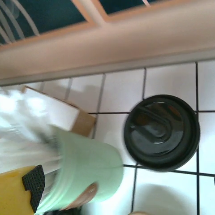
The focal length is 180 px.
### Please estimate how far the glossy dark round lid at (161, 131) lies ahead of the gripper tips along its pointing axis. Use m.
0.090 m

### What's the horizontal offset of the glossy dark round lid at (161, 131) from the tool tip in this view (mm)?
37 mm right

